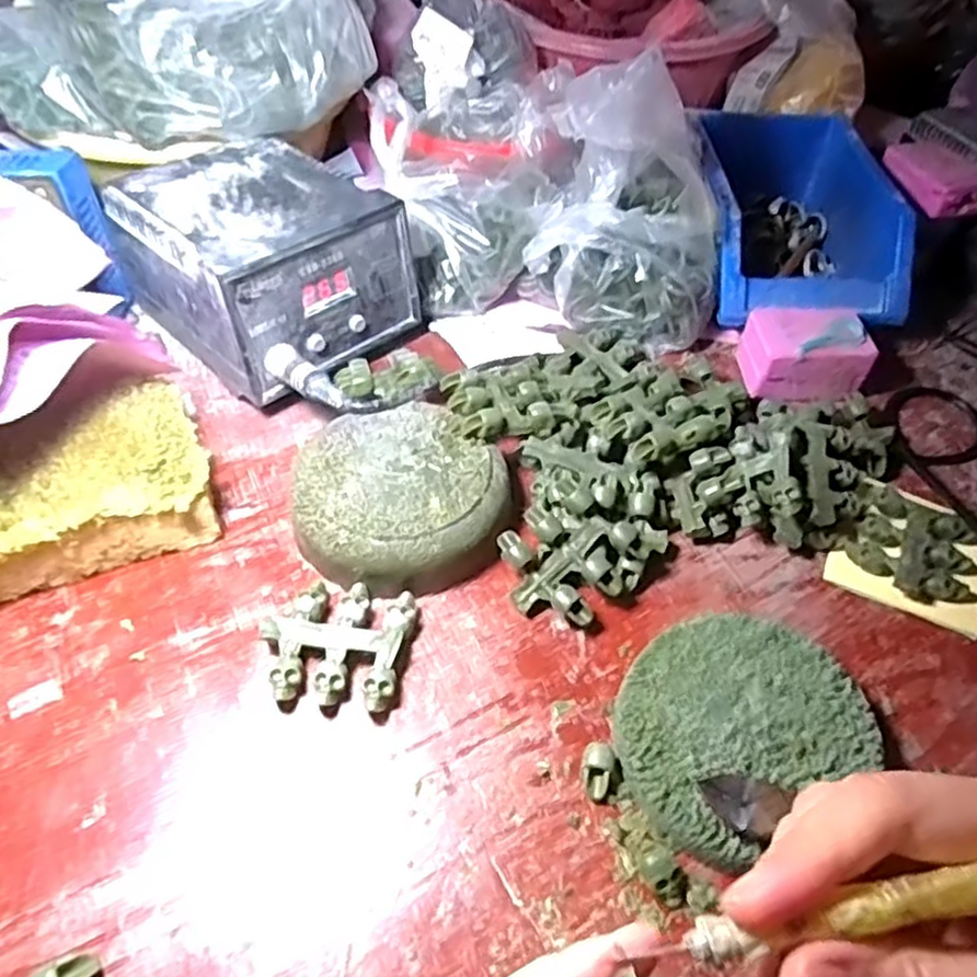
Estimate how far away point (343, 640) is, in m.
0.331
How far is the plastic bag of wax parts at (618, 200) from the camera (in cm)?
46.5
